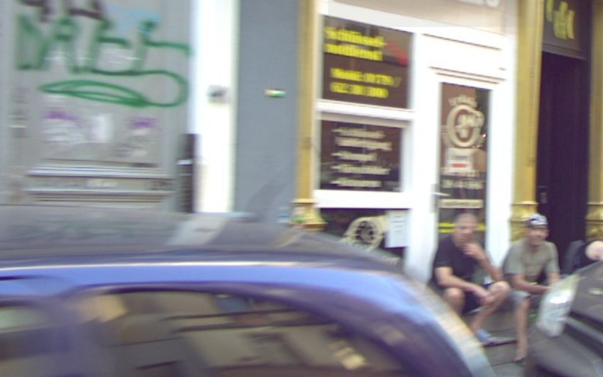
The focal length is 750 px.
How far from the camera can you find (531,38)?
263 inches

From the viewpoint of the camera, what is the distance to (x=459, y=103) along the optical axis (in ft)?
24.3

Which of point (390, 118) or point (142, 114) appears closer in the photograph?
point (142, 114)

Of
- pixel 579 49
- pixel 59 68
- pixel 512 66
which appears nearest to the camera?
pixel 59 68

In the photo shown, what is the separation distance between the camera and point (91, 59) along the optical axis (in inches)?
198

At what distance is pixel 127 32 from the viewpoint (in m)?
5.13

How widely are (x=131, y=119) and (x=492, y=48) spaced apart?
3.37m

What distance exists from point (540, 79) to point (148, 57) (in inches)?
172

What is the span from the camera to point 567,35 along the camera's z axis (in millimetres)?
7281

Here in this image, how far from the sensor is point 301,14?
5.49m

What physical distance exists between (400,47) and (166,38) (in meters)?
1.97

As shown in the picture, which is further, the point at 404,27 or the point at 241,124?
the point at 404,27

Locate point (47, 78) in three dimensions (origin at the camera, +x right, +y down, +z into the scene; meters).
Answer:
(-1.51, -0.65, 4.91)

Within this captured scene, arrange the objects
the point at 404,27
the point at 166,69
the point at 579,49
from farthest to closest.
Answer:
1. the point at 579,49
2. the point at 404,27
3. the point at 166,69

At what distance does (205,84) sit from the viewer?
17.0ft

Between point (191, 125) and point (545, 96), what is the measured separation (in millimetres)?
4121

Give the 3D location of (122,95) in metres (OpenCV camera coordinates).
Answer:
(-1.12, -0.58, 5.12)

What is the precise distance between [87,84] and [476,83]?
3.36 metres

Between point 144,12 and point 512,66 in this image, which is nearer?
point 144,12

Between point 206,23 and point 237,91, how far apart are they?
47cm

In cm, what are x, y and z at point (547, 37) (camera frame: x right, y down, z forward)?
(243, -144, 711)

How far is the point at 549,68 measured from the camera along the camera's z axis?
25.4 feet

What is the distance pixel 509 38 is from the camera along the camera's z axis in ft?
22.3
